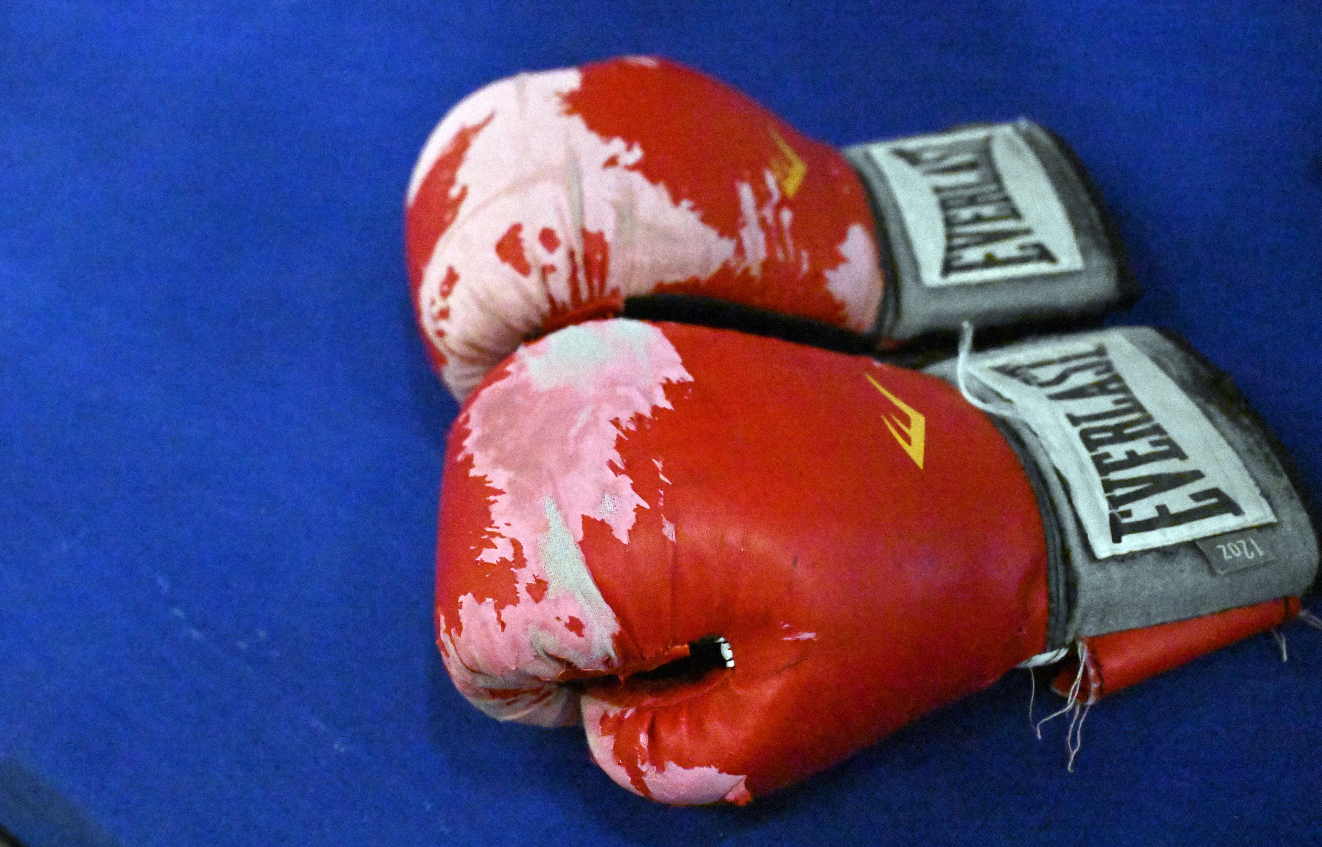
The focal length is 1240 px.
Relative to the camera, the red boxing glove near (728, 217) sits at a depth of 44 cm.
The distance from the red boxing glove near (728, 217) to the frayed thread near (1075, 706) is 21 cm.
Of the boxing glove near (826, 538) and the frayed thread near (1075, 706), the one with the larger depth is the frayed thread.
